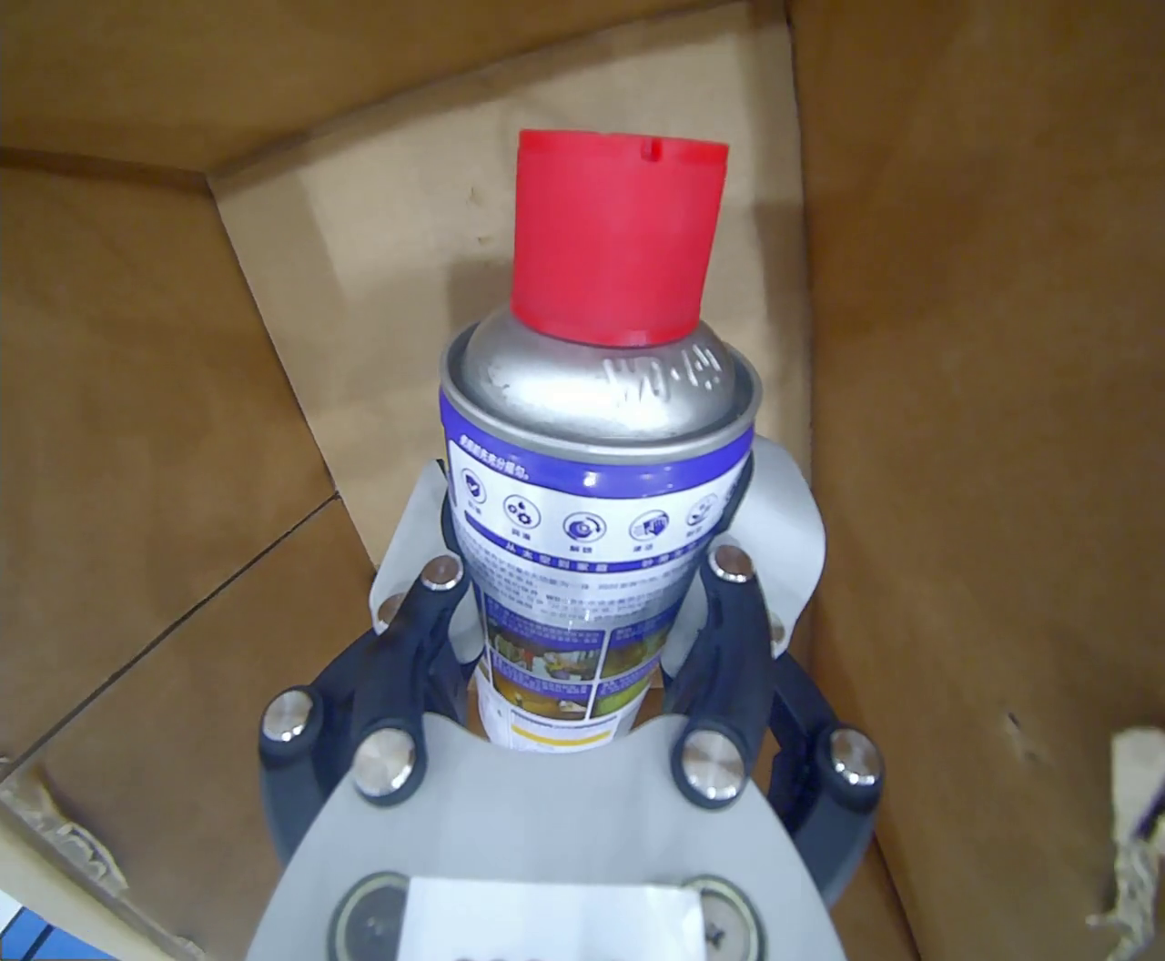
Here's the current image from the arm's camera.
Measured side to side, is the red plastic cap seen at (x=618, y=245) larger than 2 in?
no

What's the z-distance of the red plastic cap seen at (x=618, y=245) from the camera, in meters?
0.063 m

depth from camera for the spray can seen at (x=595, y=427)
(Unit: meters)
0.068 m

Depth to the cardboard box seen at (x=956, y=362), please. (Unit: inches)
3.3 in

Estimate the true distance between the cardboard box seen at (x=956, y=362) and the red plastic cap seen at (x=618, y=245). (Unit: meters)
0.075 m

